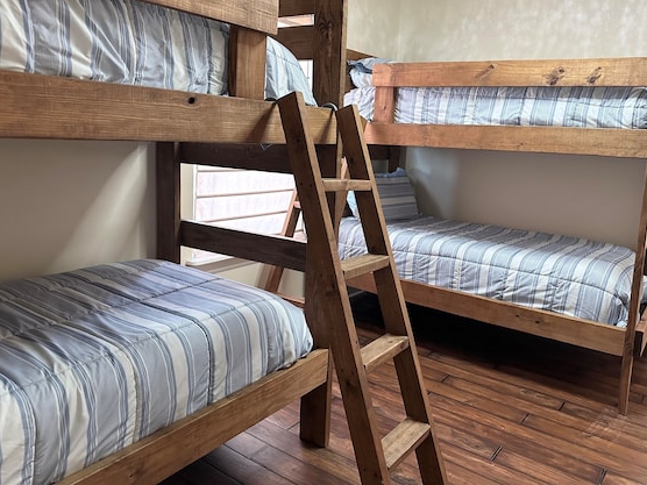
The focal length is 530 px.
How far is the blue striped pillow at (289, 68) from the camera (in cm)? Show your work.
Endpoints: (270, 37), (270, 99)
Actual span ≈ 19.0 cm
Apparent span = 99 - 37 = 62 px
Depth = focal length × actual span / apparent span = 530 × 19.0 / 62 = 162.4 cm
